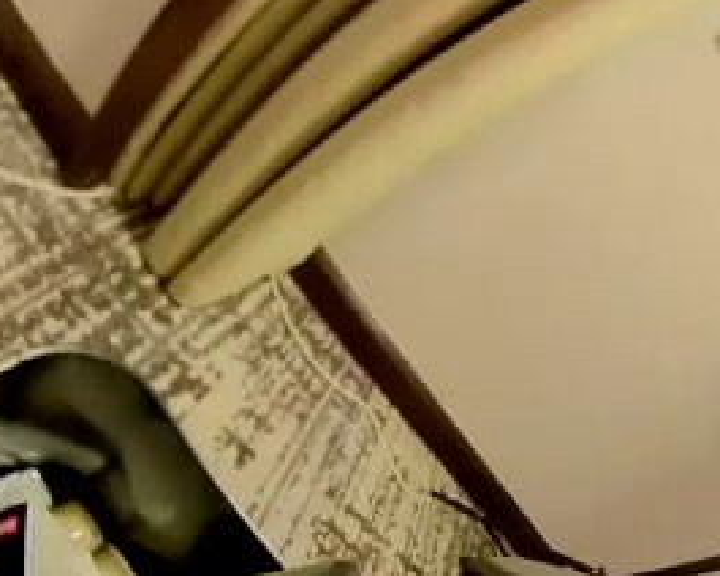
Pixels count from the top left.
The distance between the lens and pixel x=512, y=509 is 100.8 centimeters.
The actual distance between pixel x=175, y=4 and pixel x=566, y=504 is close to 132.8 centimeters.
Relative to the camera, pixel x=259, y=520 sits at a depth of 57.7 centimeters.
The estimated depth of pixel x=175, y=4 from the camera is 43.7 centimeters.
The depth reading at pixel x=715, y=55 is 47.3 centimeters.
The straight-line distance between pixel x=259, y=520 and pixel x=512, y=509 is 78.7 centimeters.
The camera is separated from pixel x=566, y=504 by 94.4 centimeters.
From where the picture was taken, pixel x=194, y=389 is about 61.3 centimeters away.
